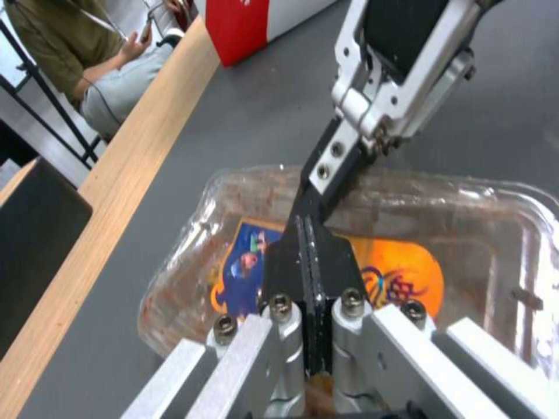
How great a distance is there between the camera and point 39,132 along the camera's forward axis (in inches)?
72.19

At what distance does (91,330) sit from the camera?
10.25 inches

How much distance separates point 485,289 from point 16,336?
44.3 cm

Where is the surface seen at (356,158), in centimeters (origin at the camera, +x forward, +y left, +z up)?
(14.8, -4.0, 2.1)

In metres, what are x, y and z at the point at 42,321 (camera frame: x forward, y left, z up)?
(0.315, 0.267, -0.093)

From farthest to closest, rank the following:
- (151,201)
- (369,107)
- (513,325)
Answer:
(151,201) → (369,107) → (513,325)

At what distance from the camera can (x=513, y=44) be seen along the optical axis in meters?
0.184

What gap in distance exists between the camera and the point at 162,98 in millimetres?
480

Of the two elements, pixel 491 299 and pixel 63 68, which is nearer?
pixel 491 299

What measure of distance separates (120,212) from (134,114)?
0.223 m

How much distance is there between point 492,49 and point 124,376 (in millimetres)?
316

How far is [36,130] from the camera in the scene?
5.981ft

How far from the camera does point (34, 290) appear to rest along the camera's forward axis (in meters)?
0.330

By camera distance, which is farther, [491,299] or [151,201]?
[151,201]

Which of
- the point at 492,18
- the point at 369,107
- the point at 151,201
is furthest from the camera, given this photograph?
the point at 151,201

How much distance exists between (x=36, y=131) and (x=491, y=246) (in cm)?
242.2

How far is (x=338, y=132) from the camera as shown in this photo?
0.500 feet

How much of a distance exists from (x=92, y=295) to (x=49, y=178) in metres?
0.139

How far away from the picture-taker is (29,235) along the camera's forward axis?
324 mm

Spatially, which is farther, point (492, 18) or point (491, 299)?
point (492, 18)

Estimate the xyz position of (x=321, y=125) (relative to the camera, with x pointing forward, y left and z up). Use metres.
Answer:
(0.240, -0.036, 0.055)

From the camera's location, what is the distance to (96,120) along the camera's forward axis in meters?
1.268

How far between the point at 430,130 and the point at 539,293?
9.5 centimetres
